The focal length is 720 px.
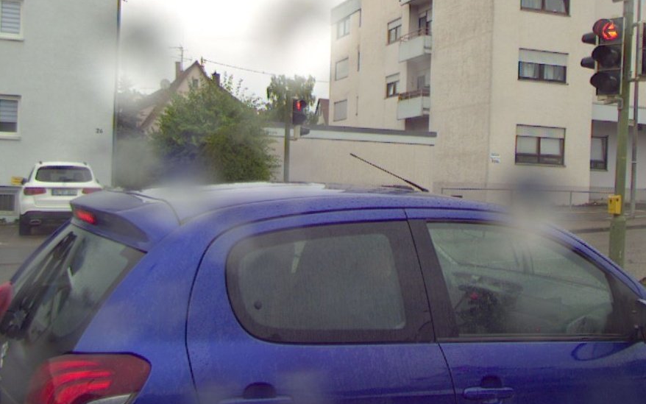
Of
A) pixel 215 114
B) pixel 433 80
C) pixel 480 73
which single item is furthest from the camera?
pixel 433 80

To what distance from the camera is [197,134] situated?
17152mm

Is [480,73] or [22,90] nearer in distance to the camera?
[22,90]

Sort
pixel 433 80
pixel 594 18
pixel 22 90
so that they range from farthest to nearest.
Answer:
1. pixel 433 80
2. pixel 22 90
3. pixel 594 18

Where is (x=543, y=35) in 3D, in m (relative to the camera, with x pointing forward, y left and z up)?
(30.10, -9.16, 6.67)

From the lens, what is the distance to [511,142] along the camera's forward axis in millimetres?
29802

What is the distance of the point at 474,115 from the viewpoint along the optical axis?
30.0 m

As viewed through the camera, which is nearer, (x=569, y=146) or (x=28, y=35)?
(x=28, y=35)

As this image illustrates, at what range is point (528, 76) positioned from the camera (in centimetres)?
2996

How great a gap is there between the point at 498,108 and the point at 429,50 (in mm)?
5677

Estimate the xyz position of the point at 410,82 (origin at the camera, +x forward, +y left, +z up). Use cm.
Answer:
(3634, -438, 577)

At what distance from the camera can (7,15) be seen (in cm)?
1977

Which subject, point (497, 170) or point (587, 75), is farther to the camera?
point (497, 170)

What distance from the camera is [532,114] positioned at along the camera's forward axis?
98.4ft

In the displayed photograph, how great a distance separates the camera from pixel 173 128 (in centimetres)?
1775

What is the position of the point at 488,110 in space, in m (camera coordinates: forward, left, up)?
(29.35, -6.72, 3.56)

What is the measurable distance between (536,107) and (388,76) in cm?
998

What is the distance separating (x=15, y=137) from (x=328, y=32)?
114 feet

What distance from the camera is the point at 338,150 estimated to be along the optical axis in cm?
2005

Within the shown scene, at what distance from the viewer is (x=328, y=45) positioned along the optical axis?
51708 mm

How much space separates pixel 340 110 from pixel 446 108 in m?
18.0

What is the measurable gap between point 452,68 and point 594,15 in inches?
961

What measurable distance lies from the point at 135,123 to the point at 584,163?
42948 millimetres
